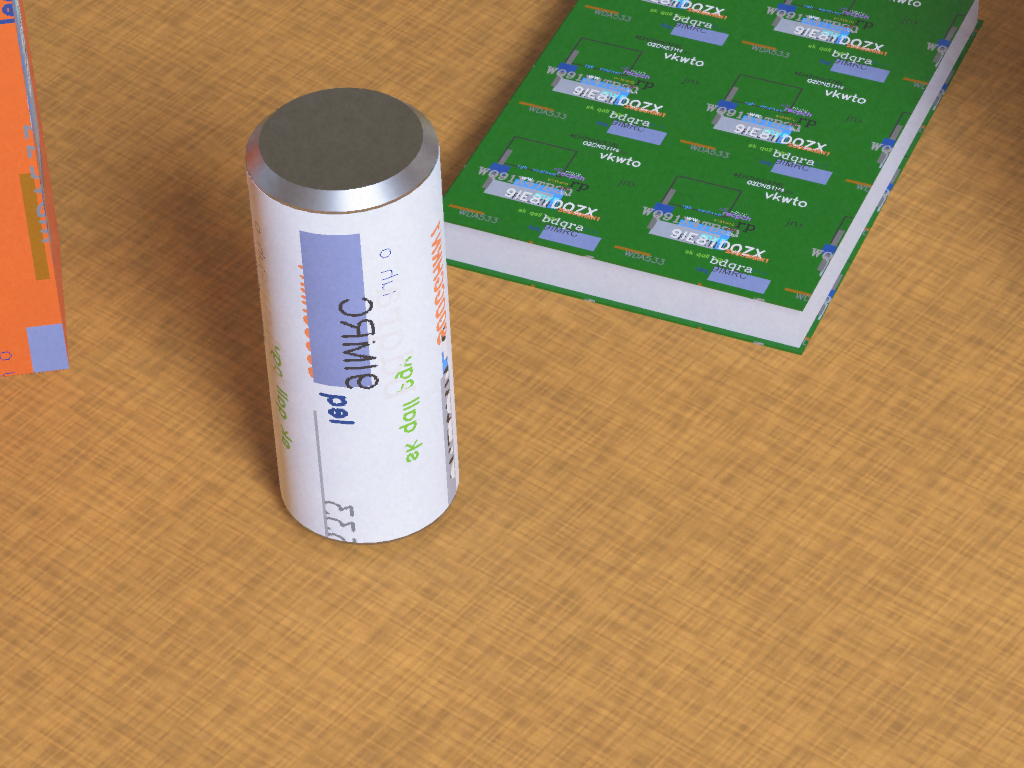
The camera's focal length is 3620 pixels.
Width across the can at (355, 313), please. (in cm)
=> 5.2 cm
